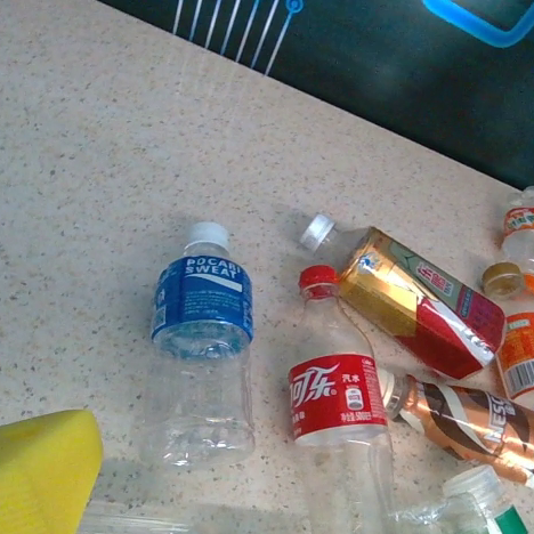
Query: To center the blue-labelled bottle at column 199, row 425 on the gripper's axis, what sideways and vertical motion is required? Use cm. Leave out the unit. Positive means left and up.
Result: [6.0, -9.8]
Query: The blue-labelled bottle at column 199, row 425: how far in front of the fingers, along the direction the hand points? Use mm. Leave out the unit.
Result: 97
